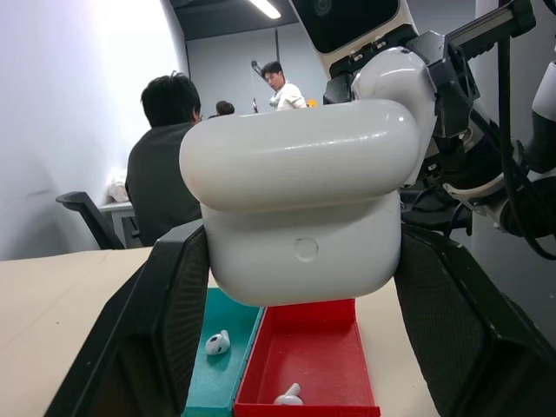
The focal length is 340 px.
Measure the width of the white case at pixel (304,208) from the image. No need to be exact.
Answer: 5 centimeters
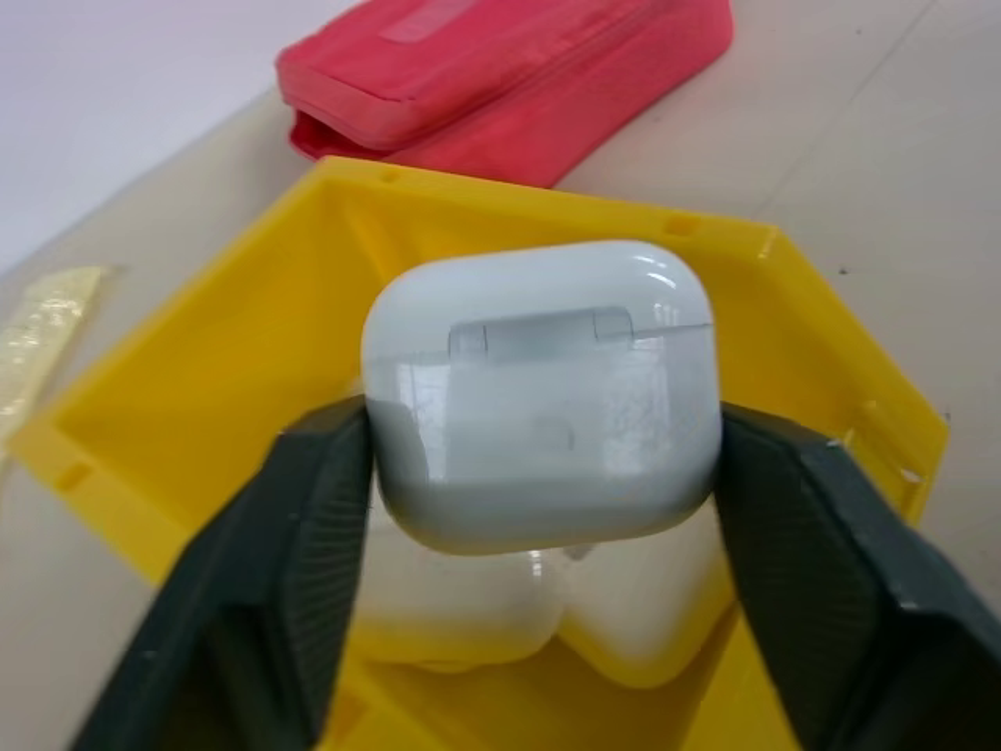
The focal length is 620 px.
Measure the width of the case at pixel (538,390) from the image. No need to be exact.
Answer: 5 centimeters
